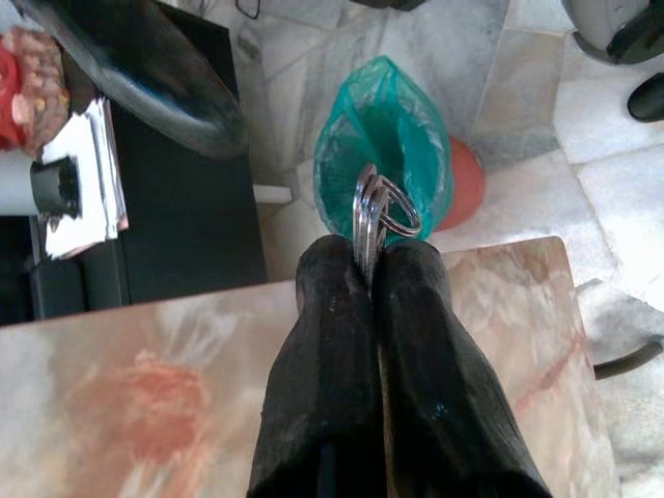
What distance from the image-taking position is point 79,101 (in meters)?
0.80

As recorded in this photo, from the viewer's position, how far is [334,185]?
798 mm

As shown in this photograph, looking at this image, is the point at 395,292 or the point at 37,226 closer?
the point at 395,292

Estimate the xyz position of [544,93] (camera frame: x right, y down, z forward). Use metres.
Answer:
(0.381, -0.296, 0.760)

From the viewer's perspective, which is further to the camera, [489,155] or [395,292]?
[489,155]

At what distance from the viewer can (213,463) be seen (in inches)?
7.02

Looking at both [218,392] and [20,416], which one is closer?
[20,416]

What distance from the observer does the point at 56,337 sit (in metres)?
0.15

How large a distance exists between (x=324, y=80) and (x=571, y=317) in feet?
2.81

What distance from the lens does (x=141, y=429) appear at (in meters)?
0.16

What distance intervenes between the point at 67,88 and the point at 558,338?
993 millimetres

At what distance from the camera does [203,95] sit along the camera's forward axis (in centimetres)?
10.4

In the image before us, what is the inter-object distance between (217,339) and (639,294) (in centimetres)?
74.5

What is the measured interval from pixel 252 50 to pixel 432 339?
4.581ft

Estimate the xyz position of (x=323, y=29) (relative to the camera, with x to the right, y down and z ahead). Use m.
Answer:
(-0.041, -0.591, 1.080)

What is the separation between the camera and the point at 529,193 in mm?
789

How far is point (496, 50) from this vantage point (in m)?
0.81
